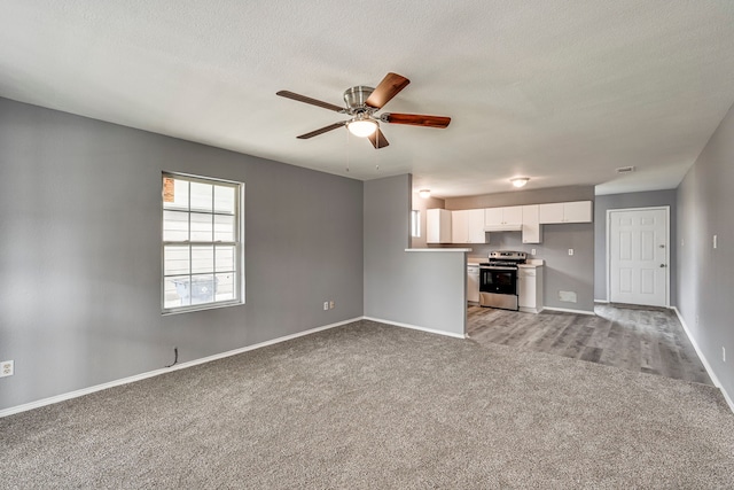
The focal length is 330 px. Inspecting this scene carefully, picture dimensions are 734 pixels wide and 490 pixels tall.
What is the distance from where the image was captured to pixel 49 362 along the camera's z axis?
2.74 meters

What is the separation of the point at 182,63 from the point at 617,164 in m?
5.18

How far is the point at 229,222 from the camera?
403 centimetres

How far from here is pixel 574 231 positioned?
6.24m

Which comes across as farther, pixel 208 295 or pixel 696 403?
pixel 208 295

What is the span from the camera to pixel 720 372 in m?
2.93

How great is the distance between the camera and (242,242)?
13.3 ft

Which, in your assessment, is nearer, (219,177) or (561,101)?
(561,101)

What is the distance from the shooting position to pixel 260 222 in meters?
4.25

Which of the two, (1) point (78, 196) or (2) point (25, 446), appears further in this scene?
(1) point (78, 196)

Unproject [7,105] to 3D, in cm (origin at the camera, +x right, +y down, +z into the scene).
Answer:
(-280, -109, 257)

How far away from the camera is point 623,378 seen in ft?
10.4

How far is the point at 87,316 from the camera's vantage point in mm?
2920

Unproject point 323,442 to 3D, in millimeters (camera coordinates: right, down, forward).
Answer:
(-285, 1307, 2188)

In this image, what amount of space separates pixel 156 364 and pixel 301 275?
1986mm

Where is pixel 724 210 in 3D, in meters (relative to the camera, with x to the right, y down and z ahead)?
(3.06, -0.29, 2.83)

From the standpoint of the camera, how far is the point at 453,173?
5156 millimetres

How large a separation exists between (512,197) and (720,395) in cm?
464

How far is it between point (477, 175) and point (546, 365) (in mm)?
2932

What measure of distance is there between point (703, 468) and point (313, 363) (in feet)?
10.1

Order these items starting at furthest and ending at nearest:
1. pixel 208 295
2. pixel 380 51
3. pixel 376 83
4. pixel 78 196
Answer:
pixel 208 295, pixel 78 196, pixel 376 83, pixel 380 51

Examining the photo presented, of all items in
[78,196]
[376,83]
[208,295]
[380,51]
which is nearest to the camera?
[380,51]

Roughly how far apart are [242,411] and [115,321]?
61.2 inches
